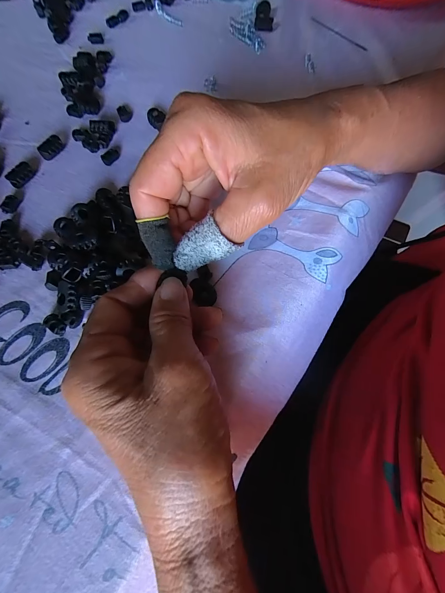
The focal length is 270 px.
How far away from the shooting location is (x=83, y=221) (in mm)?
203

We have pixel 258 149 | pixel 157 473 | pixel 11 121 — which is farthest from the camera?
pixel 11 121

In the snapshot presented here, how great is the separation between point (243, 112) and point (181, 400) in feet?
0.45

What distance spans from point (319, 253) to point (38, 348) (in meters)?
0.22

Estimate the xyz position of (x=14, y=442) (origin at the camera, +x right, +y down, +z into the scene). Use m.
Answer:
(-0.126, 0.088, 0.164)

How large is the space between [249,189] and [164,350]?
9.1 cm

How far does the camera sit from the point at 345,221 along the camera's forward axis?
226mm

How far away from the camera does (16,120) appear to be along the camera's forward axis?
26.1 centimetres

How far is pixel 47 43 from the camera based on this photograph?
0.993 ft

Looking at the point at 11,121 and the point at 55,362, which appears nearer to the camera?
the point at 55,362

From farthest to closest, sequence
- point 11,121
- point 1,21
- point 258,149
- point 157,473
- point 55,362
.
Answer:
point 1,21 > point 11,121 > point 55,362 > point 258,149 > point 157,473

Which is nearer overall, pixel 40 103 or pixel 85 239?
pixel 85 239

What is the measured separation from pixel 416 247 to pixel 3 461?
1.287ft

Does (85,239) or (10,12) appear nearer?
(85,239)

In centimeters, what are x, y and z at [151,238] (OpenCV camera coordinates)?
(-4.0, -3.2, 15.1)

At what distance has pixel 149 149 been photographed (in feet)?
0.44

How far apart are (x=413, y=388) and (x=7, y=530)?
24.5 centimetres

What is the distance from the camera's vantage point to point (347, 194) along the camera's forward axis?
0.23 meters

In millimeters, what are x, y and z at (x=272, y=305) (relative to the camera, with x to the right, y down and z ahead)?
(37, 7, 202)

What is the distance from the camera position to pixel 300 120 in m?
0.14

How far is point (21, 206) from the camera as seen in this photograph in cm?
22.7

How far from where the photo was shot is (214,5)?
0.34 meters

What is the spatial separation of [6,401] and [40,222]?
5.40 inches
